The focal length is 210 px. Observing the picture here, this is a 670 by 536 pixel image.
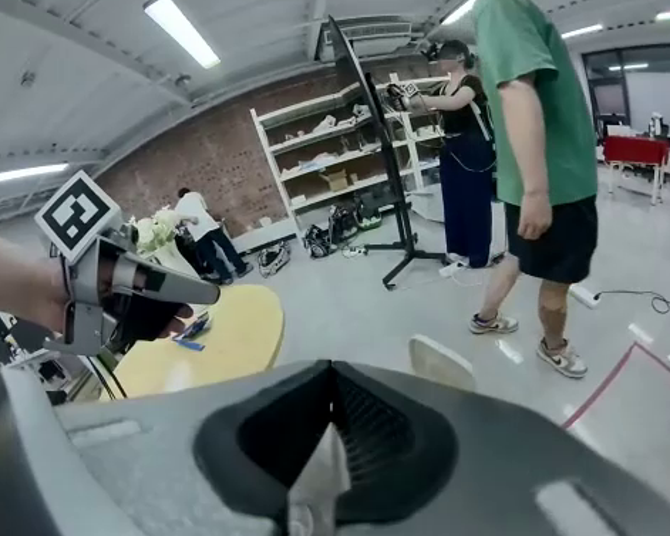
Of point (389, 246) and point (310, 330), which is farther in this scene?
point (389, 246)

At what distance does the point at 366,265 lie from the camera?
207.4 centimetres

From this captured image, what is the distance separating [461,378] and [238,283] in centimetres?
273.5

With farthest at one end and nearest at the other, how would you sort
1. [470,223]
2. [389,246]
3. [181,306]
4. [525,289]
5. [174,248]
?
[389,246]
[470,223]
[525,289]
[174,248]
[181,306]

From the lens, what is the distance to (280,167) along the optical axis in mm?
3050

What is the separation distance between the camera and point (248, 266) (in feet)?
9.72

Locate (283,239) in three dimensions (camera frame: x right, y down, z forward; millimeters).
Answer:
(-876, -485, 3600)

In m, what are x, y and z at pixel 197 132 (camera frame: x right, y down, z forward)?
(-2.177, -2.114, 2.679)

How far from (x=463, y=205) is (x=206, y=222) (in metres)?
2.62

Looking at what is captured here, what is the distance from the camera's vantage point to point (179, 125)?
2.57 m

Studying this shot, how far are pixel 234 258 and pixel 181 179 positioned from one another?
5.847ft

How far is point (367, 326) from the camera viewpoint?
54.43 inches

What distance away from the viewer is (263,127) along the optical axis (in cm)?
267.0

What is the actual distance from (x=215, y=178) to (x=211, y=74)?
5.240 feet

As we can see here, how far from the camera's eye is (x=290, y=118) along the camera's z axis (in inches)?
107.00

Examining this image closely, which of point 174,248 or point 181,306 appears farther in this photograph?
point 174,248

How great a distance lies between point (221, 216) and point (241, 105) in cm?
181.3

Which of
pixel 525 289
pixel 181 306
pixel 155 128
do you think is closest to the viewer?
pixel 181 306

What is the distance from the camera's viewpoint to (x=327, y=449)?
780mm

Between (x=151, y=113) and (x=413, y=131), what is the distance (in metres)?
4.16

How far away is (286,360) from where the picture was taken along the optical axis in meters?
1.32

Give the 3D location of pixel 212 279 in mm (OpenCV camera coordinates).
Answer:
(-1707, 172, 2769)

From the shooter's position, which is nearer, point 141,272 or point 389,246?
point 141,272
